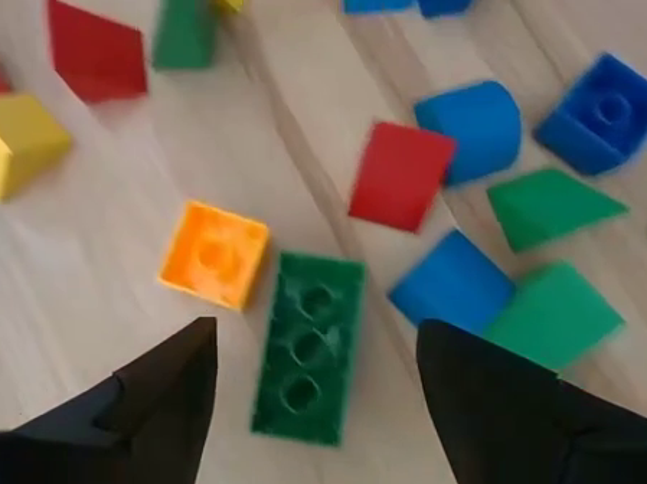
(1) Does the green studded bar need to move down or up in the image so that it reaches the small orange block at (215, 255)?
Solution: up
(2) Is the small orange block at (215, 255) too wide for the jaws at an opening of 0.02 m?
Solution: Yes.
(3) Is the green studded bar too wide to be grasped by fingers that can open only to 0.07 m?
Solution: No.
